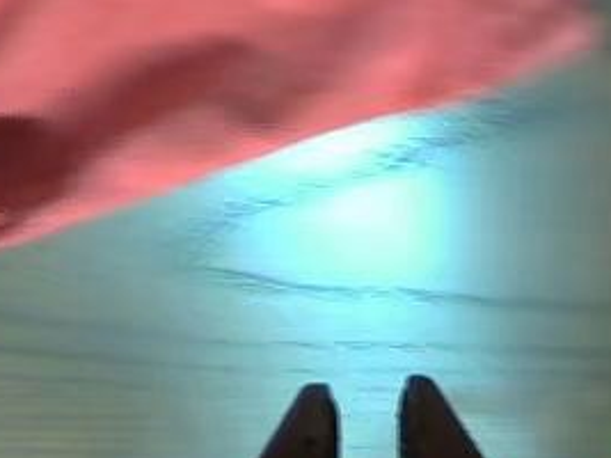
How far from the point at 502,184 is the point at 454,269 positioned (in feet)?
0.098

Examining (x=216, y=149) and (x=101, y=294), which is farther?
(x=101, y=294)

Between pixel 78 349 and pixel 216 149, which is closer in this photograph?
pixel 216 149

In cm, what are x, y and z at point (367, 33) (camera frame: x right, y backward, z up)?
(1.3, -15.5, 4.2)

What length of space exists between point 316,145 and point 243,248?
0.128 feet

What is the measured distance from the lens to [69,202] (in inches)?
6.79

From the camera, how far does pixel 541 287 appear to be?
202mm

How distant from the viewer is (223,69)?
0.539 ft

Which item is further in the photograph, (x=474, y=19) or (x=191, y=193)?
(x=191, y=193)

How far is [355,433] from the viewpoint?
248 millimetres

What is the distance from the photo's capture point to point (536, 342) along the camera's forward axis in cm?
21.5

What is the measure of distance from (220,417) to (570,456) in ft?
0.379

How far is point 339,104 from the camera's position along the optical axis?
16.2 cm

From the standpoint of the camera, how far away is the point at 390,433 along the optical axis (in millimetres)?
246

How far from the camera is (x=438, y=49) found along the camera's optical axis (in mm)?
153

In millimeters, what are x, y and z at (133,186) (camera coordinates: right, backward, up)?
(-38, -171, 10)

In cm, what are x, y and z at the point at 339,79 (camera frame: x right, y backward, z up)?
(0.8, -16.0, 3.3)

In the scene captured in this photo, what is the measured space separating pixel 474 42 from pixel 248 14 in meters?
0.049

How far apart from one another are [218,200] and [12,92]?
55mm

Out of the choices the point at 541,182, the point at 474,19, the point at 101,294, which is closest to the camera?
the point at 474,19

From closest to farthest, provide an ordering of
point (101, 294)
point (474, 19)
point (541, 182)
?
point (474, 19) < point (541, 182) < point (101, 294)

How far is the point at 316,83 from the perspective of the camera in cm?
16.1

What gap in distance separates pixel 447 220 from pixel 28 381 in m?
0.145
